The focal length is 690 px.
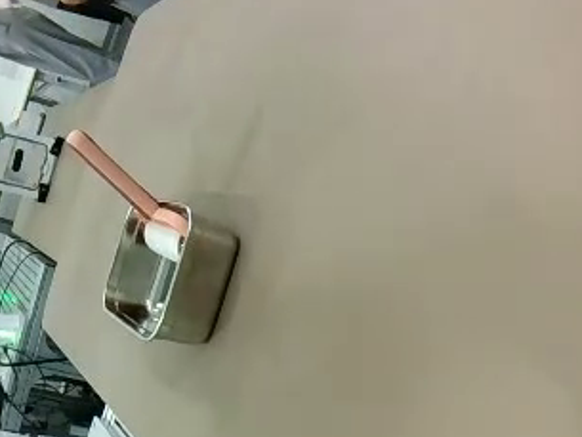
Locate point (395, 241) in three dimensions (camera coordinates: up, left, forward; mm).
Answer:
(-14, -68, 445)

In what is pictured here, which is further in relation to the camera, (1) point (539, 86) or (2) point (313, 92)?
(2) point (313, 92)

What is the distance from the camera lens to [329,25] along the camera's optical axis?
60.8 cm

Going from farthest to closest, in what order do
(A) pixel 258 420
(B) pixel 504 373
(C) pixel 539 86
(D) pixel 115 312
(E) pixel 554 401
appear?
(D) pixel 115 312, (A) pixel 258 420, (C) pixel 539 86, (B) pixel 504 373, (E) pixel 554 401

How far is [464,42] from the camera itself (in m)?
0.447

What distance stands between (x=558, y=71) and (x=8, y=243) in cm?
295.9

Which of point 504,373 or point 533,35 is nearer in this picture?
point 504,373

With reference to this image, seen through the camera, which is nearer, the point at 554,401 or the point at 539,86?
the point at 554,401

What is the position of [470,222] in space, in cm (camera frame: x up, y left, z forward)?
(0.0, -10.5, 39.6)

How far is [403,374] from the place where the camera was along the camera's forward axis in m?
0.401

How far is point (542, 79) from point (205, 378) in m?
0.382

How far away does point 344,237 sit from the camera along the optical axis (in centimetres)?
49.4

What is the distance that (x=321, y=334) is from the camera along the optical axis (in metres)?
0.479

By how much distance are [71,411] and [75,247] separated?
4.848ft

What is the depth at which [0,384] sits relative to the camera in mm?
2046

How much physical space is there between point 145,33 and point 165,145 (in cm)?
34.0

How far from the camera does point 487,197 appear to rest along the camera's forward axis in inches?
15.33

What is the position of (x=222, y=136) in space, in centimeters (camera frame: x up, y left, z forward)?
(8.7, 7.1, 72.7)

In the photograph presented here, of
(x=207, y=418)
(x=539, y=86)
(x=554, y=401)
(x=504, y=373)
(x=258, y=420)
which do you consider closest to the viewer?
(x=554, y=401)

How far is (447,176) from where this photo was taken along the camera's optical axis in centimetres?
42.4

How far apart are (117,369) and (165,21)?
1.807 ft

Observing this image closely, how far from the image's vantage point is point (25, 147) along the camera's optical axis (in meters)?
2.481

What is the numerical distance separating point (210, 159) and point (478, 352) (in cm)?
44.0
